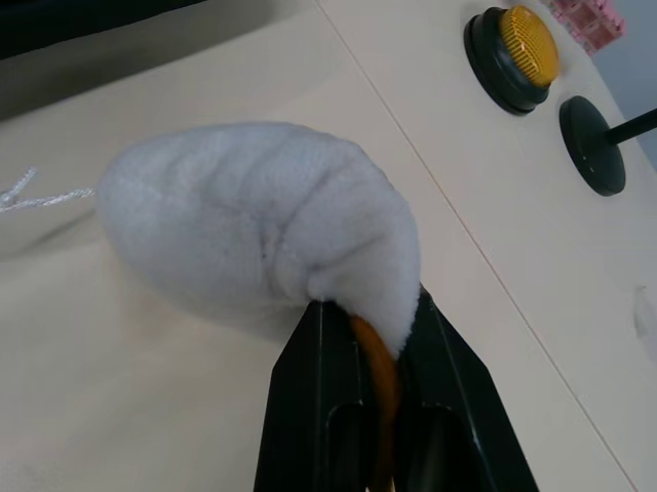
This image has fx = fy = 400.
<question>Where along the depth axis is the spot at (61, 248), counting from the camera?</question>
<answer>9.8 cm.</answer>
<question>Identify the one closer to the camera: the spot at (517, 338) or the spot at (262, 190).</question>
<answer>The spot at (262, 190).</answer>
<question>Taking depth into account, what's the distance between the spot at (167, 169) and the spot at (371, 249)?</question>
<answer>4.6 cm.</answer>
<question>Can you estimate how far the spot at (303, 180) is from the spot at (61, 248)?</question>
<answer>6.8 cm.</answer>
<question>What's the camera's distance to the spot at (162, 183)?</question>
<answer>8.2 cm.</answer>
